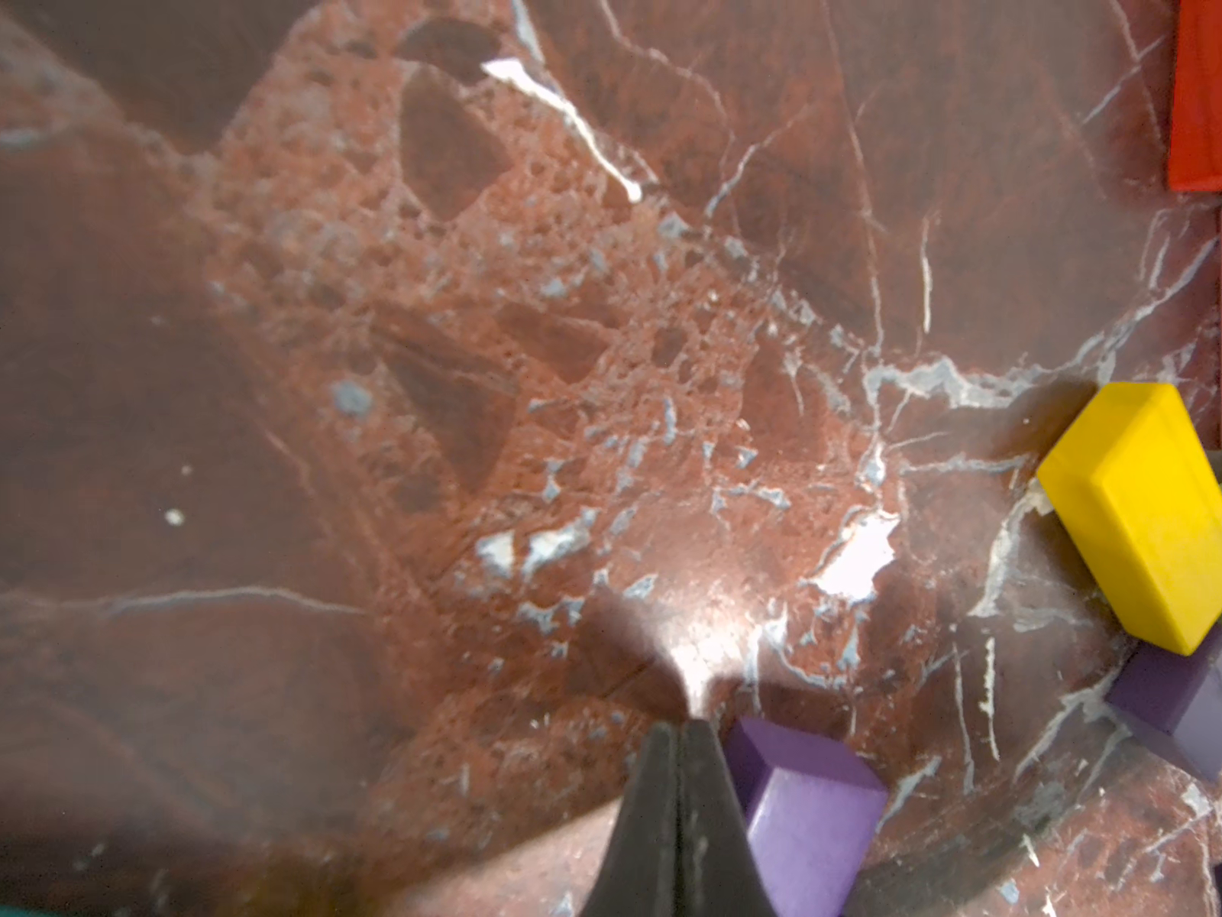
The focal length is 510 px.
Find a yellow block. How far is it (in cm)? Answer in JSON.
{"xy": [1129, 482], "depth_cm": 10.9}
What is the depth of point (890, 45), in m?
0.094
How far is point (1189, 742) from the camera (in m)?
0.128
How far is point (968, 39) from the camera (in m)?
0.098
